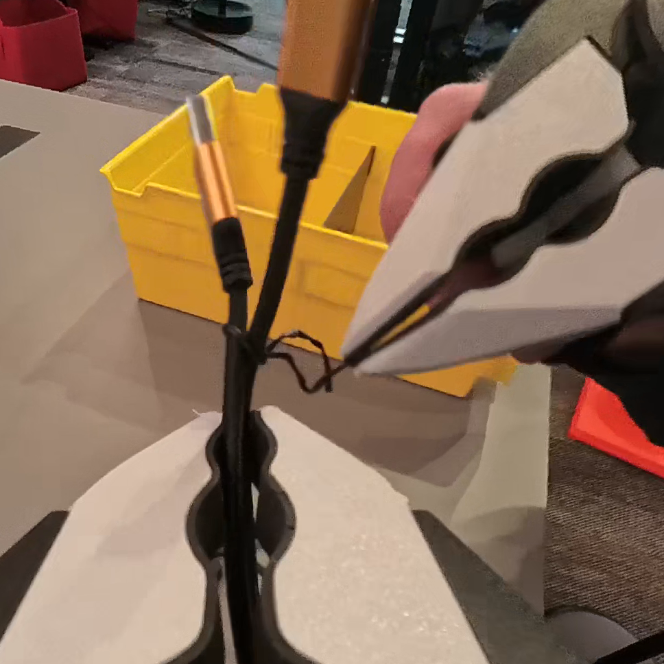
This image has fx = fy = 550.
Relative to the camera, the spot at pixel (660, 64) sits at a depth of 17.6 centimetres.
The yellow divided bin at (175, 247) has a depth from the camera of 39.8 centimetres.
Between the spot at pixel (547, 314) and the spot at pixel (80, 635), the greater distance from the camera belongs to the spot at pixel (547, 314).
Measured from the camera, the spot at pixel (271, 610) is 6.8 centimetres away.
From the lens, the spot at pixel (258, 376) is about 39.7 centimetres away.
